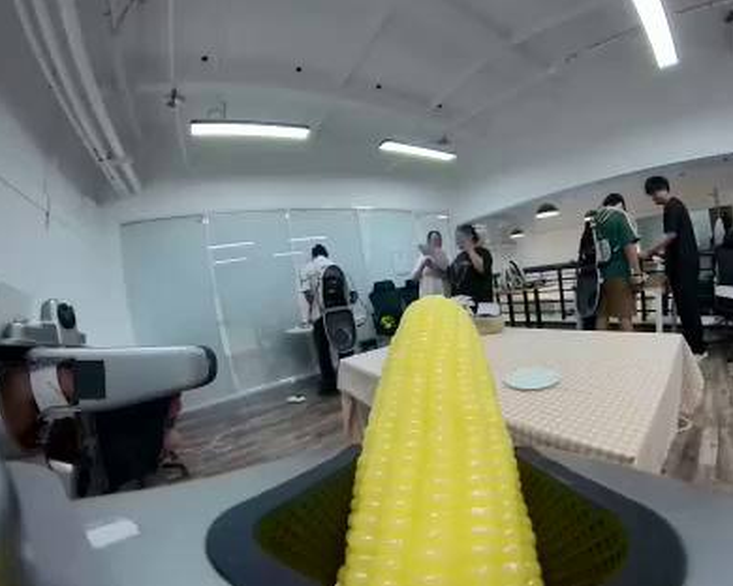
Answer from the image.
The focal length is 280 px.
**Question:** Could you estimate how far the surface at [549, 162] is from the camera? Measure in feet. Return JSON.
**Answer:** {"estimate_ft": 11.3}

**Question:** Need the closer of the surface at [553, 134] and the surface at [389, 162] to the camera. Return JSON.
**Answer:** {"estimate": "surface at [553, 134]"}

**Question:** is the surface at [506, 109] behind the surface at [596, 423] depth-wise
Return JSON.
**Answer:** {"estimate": true}

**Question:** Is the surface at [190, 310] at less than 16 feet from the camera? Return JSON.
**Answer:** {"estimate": true}

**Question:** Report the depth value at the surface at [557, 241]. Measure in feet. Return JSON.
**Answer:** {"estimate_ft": 17.7}

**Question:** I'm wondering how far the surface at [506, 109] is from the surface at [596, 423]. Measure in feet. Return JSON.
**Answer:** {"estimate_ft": 15.9}

